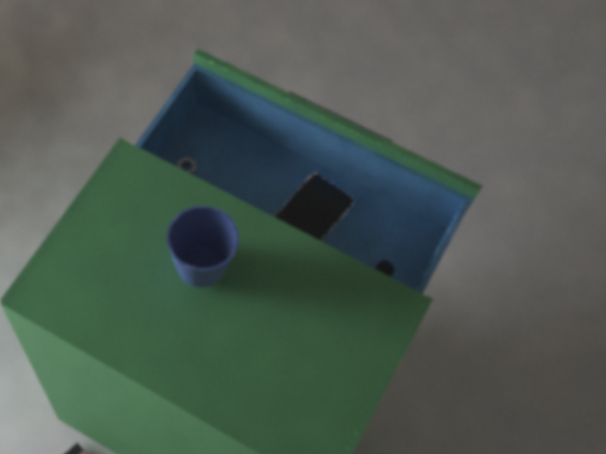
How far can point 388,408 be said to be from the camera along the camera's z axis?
1557 mm

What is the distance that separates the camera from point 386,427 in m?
1.540

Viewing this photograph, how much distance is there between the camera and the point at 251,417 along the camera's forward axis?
965 mm

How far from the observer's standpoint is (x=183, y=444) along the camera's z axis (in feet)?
3.628

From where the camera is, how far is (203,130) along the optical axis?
1260 millimetres

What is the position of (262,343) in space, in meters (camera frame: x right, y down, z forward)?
(-0.049, 0.139, 1.008)

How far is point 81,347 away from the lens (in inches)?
38.37

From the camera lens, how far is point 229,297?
1030 mm

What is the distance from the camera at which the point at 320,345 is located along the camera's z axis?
40.04 inches

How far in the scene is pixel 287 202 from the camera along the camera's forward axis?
1213mm
